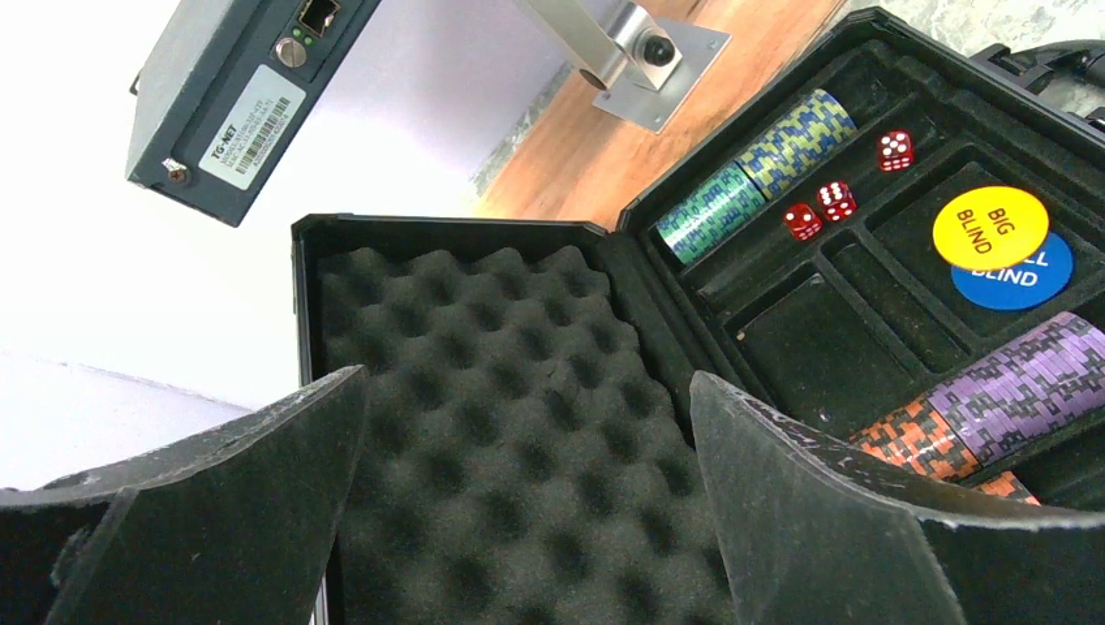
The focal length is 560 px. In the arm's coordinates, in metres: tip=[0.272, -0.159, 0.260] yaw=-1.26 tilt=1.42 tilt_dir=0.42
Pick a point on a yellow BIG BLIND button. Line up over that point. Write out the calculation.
Yellow BIG BLIND button: pixel (990, 228)
Spot straight below the gripper: (794, 510)
Error right in the image ≈ 0.131 m
Error up in the image ≈ 0.128 m
Image right, in the arm's axes = (cos(yaw), sin(yaw)) = (cos(-1.26), sin(-1.26)) = (0.306, -0.952)
Image up, in the arm's axes = (-sin(yaw), cos(yaw)) = (0.952, 0.306)
Move = error right × image right + error up × image up = 0.131 × (0.306, -0.952) + 0.128 × (0.952, 0.306) = (0.162, -0.086) m
Target = tip + move = (0.272, -0.159) + (0.162, -0.086) = (0.434, -0.245) m
Distance to move = √(0.162² + (-0.086)²) = 0.183 m
Lined up to begin with (within 0.02 m)? 0.183 ≥ 0.02, so no
